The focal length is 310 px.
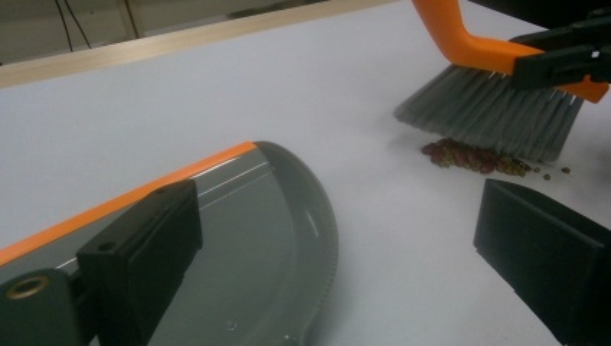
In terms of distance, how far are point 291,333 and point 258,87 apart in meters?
0.236

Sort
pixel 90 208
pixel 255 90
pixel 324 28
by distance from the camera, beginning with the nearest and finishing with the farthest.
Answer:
pixel 90 208, pixel 255 90, pixel 324 28

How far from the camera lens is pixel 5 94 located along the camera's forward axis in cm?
27.8

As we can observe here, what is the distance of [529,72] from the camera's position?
7.87 inches

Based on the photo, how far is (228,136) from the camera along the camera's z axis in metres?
0.262

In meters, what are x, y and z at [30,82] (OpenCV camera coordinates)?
(-0.287, -0.094, 0.324)

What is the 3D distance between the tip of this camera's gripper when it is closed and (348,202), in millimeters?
113

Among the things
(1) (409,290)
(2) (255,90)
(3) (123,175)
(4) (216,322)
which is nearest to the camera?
(4) (216,322)

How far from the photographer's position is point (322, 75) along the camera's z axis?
343 mm

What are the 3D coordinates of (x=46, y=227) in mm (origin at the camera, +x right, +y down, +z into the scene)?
(-161, 33, 193)

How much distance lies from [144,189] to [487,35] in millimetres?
502

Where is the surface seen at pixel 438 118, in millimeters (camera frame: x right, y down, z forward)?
(105, -43, 246)

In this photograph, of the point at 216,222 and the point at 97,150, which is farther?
the point at 97,150

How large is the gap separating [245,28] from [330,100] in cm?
23.4

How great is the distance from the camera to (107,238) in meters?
0.062

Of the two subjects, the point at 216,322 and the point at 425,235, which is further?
the point at 425,235

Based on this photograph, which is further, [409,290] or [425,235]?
[425,235]

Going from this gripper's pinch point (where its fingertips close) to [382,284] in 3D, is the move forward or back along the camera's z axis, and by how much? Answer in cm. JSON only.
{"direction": "forward", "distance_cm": 6.9}

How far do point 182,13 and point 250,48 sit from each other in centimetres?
120.9

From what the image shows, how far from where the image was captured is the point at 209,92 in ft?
0.999

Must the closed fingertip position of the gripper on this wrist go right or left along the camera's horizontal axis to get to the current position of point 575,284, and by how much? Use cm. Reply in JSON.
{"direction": "right", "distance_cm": 4.3}

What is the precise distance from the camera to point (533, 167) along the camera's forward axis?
263mm

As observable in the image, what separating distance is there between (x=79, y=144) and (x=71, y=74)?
5.99 inches

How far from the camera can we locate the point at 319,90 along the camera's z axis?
32.2cm

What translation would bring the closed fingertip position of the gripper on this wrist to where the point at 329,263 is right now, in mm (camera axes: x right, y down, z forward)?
(4, 45, 69)

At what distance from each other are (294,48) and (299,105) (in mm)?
122

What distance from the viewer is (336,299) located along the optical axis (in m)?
0.175
